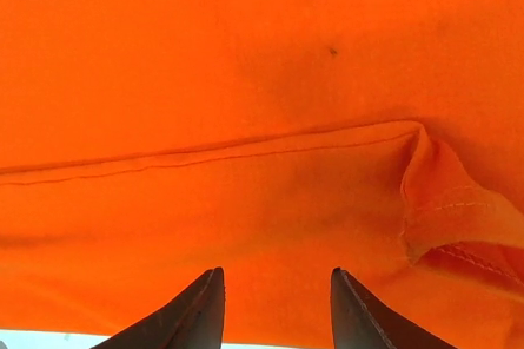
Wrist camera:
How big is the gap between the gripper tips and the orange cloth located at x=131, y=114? 11.3 cm
